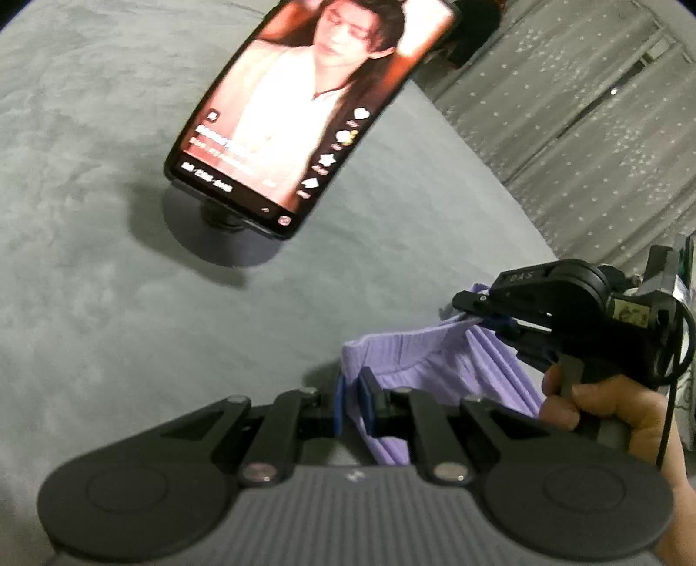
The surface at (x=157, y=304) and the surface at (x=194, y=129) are 7.6 centimetres apart.
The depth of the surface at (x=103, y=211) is 12.3 centimetres.
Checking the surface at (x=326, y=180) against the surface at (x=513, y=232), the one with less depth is the surface at (x=326, y=180).
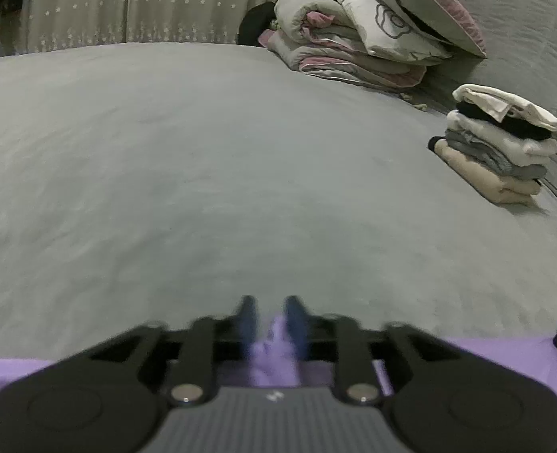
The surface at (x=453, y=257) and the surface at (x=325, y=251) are 13.1 centimetres apart.
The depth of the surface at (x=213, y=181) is 25.8 centimetres.
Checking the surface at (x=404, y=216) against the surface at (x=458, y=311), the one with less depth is the surface at (x=458, y=311).
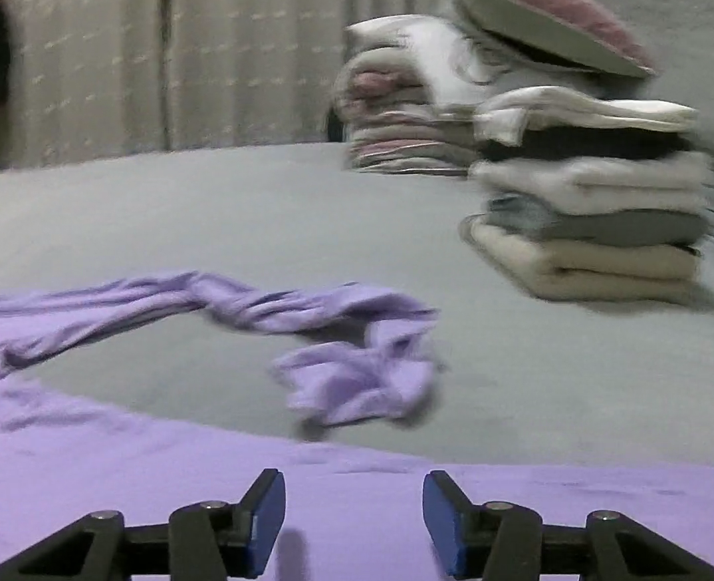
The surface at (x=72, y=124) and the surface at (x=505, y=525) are 283.2 centimetres apart.
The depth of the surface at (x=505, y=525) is 7.9 centimetres.
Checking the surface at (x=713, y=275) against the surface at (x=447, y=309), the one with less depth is the surface at (x=447, y=309).
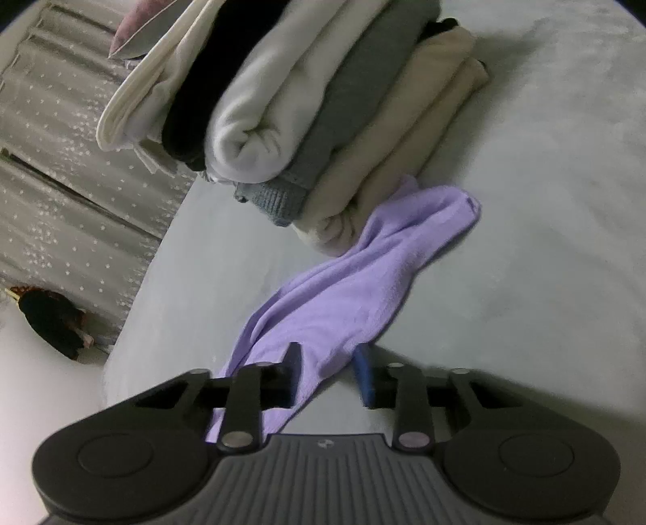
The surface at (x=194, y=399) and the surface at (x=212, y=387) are 1.3 centimetres apart.
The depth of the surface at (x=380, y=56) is 13.9 centimetres.
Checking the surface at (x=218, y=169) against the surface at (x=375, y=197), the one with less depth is the surface at (x=218, y=169).
